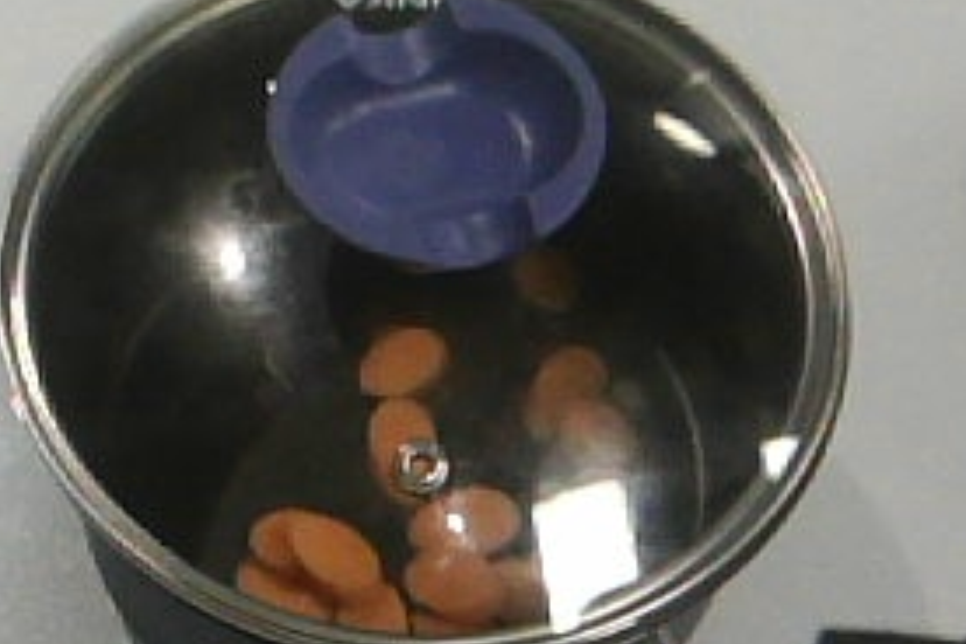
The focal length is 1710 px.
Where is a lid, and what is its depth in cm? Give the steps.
Position in the image: (467, 393)
Edges: (1, 302), (841, 302)
Apparent size = 841 − 1 = 840 px
Actual size ≈ 17.2 cm
Distance = focal length × actual size ÷ apparent size = 1710 × 17.2 ÷ 840 = 35.0 cm
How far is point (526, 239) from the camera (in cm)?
31.0
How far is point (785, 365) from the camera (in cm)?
34.7
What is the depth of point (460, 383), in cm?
35.9
